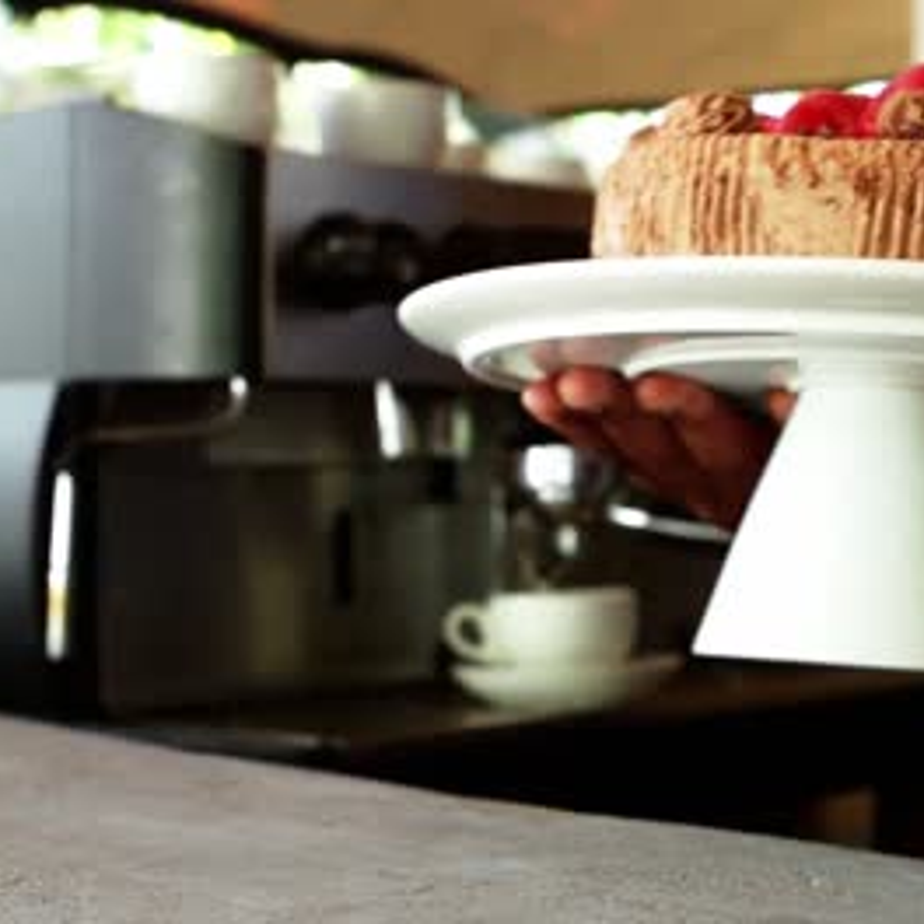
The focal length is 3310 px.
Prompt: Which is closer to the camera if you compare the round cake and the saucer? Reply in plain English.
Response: the round cake

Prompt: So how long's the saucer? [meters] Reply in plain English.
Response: Probably 0.13 metres.

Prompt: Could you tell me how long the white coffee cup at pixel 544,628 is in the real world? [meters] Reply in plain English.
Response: It's 0.12 metres long.

